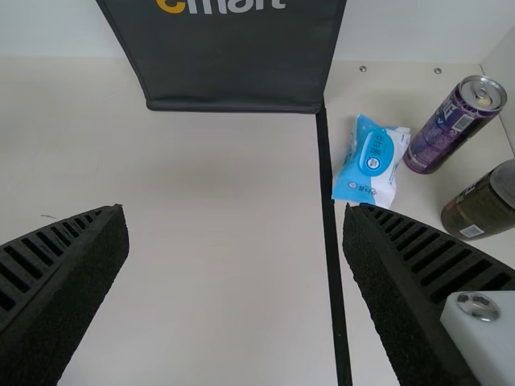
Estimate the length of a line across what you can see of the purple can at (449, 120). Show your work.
Physical size ≈ 5.4 cm
Edge pixels: (438, 109), (467, 138)
Size in the image = √((467 − 438)² + (138 − 109)²) = 41 px
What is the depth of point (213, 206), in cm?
47.2
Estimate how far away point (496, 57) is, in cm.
57.4
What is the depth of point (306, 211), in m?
0.470
